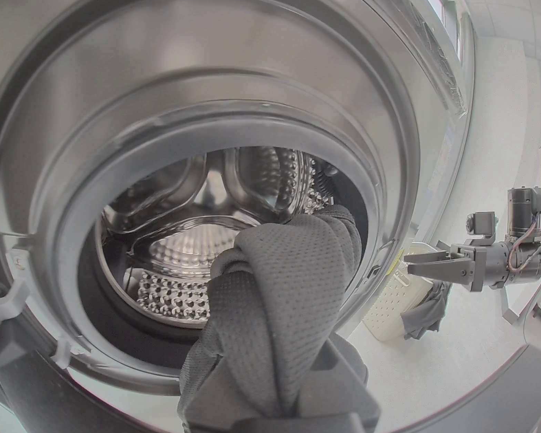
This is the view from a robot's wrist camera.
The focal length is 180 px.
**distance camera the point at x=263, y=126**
8.4 cm

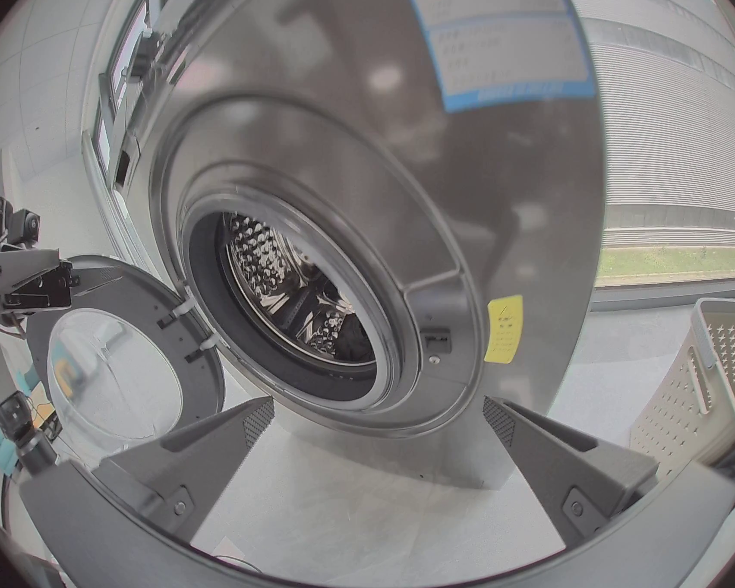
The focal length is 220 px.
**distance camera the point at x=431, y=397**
20.8 cm

